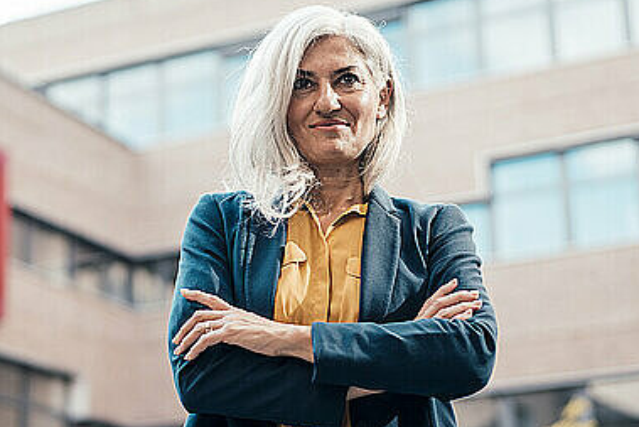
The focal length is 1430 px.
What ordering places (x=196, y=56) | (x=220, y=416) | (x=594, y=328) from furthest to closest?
(x=196, y=56)
(x=594, y=328)
(x=220, y=416)

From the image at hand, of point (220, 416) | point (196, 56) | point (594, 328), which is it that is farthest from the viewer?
point (196, 56)

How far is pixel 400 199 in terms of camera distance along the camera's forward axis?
4.73ft

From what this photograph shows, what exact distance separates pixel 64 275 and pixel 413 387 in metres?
10.1

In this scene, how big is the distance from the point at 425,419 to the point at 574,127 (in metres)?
9.03

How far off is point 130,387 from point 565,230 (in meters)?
3.76

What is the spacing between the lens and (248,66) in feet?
4.73

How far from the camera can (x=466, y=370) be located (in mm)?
1307

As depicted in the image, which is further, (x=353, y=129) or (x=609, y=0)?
(x=609, y=0)

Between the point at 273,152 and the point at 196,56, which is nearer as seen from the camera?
the point at 273,152

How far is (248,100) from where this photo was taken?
1424mm

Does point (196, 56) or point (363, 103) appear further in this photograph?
point (196, 56)

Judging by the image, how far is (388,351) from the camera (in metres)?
1.28

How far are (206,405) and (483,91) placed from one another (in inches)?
367

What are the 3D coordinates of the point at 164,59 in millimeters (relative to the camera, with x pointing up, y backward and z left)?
(1281, -11912, 1295)

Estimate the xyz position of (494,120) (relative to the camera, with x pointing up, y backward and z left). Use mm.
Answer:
(673, -10401, -1272)

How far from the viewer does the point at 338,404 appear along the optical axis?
1.28m

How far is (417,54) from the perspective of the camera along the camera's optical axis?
421 inches

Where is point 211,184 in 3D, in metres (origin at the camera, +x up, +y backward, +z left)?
(0.23, -11.44, 0.87)

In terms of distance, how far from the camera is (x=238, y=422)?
1316mm

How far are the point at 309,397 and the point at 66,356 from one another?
9713mm

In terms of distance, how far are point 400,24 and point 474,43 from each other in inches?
25.6

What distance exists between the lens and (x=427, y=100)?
1063 centimetres
